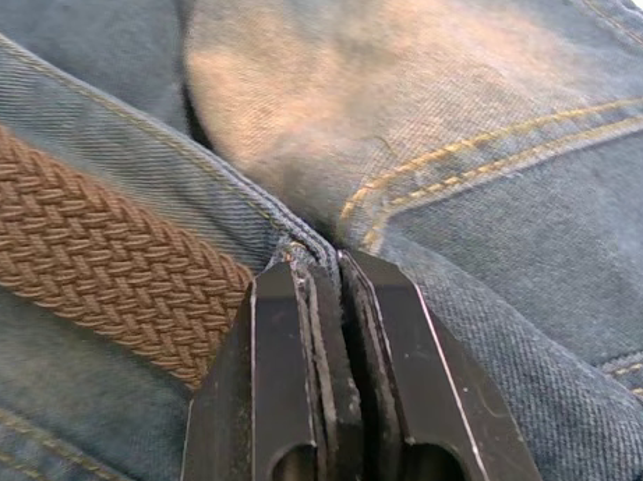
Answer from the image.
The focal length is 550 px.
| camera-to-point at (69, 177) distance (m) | 0.10 |
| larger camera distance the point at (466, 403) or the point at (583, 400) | point at (583, 400) |
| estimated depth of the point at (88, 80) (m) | 0.13 |
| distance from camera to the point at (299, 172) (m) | 0.11 |
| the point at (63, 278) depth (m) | 0.09 |
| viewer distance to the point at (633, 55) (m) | 0.15 |
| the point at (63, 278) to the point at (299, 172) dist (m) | 0.05 |
